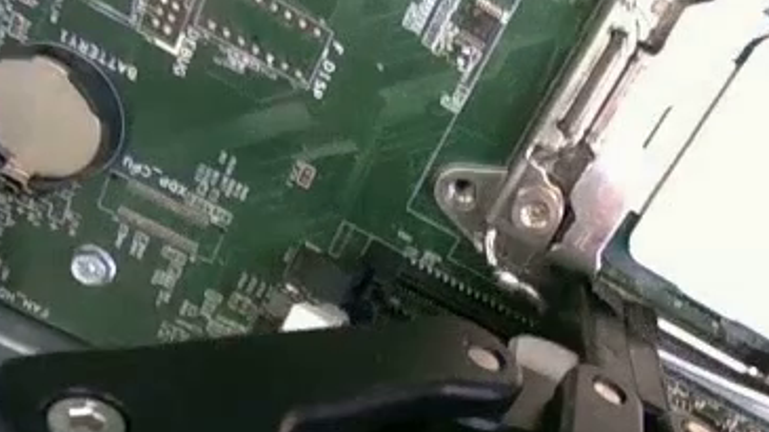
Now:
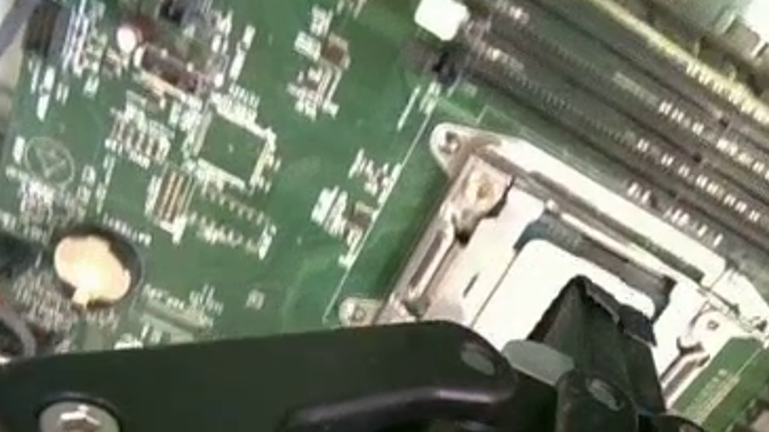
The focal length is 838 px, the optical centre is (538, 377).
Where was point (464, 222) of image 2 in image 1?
[656, 17]
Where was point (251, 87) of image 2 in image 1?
out of view
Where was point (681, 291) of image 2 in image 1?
out of view
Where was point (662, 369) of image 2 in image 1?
out of view
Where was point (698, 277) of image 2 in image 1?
out of view
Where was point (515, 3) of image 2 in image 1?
out of view
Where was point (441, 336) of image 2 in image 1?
on the gripper
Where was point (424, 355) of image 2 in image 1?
on the gripper
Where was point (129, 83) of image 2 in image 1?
out of view
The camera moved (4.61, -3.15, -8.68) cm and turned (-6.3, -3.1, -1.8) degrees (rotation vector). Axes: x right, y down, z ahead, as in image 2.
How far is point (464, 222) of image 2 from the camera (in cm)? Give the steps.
In image 1: (656, 17)
Lens distortion: small
With the camera's turn undone = (656, 17) rotated by (6.3, 3.1, 1.8) degrees = (724, -97)
Disparity in y = -97 - 222 = -319 px
Pixels from centre = -97 - 377 = -474 px
Depth = (focal length * move down - pixels from centre * move ahead) / disparity = (838 * (-3.15) - (-474) * (-8.68)) / (-319) = (-2639.7 - 4114.32) / (-319) = -6754.02 / (-319) = 21.2 cm
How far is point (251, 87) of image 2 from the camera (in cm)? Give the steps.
In image 1: out of view, so can't triangulate
Depth: about 19.9 cm
